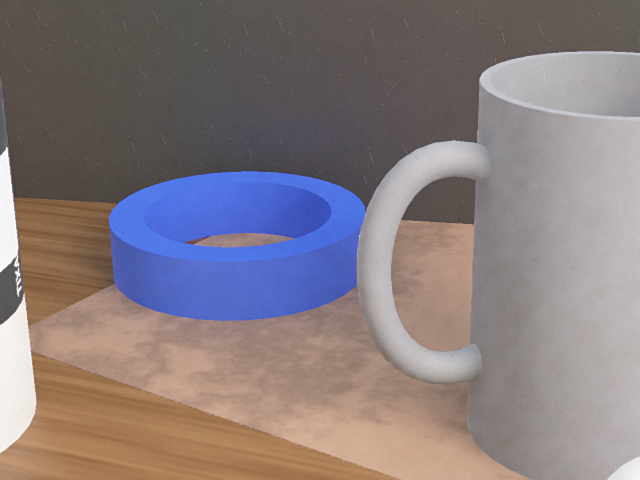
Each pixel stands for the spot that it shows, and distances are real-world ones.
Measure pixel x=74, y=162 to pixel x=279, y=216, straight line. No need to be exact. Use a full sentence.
A straight line from pixel x=74, y=162 to pixel x=279, y=216 would be 11cm long.
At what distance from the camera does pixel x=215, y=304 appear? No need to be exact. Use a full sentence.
Pixel x=215, y=304 is at a depth of 45cm.
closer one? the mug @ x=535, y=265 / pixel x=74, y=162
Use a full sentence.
Between the mug @ x=535, y=265 and pixel x=74, y=162, the one more in the foreground is the mug @ x=535, y=265.
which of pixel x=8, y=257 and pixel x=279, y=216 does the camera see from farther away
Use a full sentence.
In this photo, of pixel x=8, y=257 and pixel x=279, y=216, the more distant one is pixel x=279, y=216.
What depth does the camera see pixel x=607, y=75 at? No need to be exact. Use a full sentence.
In this image, the depth of pixel x=607, y=75 is roughly 38cm.
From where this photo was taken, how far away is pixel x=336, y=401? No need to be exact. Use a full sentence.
From where the picture was taken, pixel x=336, y=401 is about 40cm away.
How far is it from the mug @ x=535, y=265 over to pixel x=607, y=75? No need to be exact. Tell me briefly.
Straight-line distance, the mug @ x=535, y=265 to pixel x=607, y=75: 8cm.
